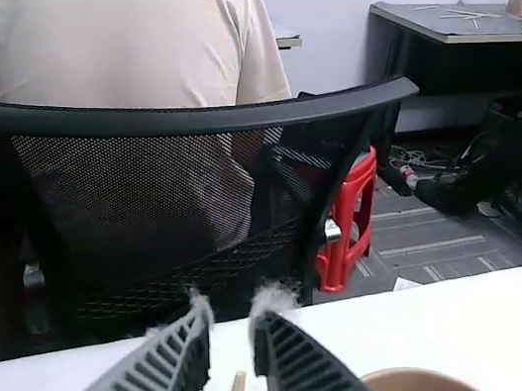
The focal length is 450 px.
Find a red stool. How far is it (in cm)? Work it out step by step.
Location: (338, 257)
Edge pixels: (331, 292), (375, 150)
Apparent span = sqrt((375 - 331)**2 + (292 - 150)**2) = 149 px
Real span ~ 38.9 cm
Distance = focal length * real span / apparent span = 450 * 38.9 / 149 = 117.5 cm
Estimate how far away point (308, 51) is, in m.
1.73
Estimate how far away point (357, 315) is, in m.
0.42
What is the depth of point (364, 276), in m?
1.25
